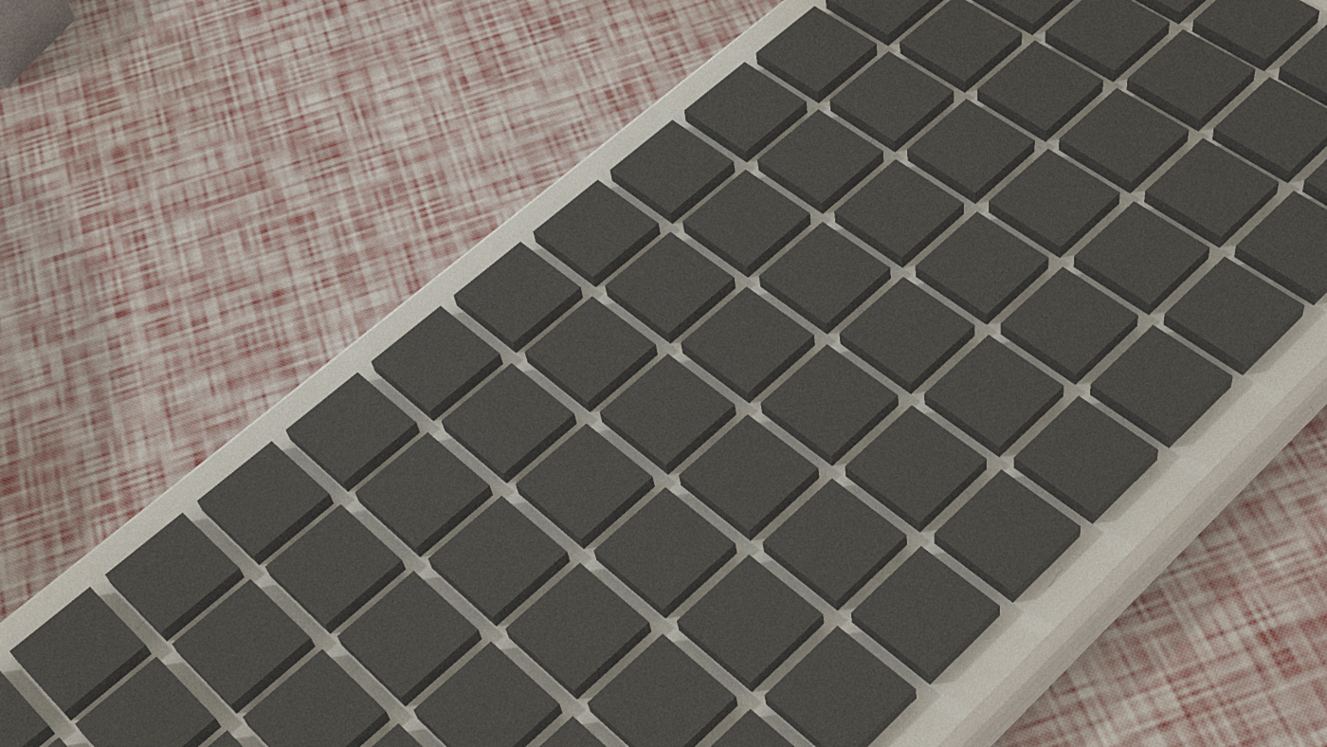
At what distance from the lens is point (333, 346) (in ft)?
1.264

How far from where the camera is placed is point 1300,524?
339mm

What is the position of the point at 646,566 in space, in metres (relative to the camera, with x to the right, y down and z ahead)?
(-0.003, 0.030, 0.329)

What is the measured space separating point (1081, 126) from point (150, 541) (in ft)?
0.579

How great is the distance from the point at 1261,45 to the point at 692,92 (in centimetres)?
10.4

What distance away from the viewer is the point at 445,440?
352mm

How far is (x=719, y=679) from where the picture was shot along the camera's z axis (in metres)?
0.319

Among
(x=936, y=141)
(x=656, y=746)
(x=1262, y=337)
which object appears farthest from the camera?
(x=936, y=141)

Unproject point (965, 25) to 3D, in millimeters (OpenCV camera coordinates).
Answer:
(56, -65, 390)

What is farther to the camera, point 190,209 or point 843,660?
point 190,209

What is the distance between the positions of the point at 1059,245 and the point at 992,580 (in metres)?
0.067

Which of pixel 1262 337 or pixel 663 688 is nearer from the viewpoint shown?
pixel 663 688

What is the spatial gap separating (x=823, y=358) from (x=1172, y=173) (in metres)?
0.071

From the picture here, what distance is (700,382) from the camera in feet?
1.145

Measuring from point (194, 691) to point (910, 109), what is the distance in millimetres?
162

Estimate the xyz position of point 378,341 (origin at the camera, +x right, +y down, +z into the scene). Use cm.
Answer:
(-5.0, -0.6, 36.7)

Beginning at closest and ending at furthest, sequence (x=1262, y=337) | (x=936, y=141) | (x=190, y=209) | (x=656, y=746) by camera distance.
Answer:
(x=656, y=746) → (x=1262, y=337) → (x=936, y=141) → (x=190, y=209)

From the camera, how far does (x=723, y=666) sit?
320 millimetres

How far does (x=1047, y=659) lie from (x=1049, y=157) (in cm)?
9.7

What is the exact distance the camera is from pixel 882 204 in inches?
14.45

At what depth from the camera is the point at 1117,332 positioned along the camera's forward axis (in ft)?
1.131

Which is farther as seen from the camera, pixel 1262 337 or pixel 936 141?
pixel 936 141

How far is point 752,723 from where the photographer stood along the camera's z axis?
1.020ft
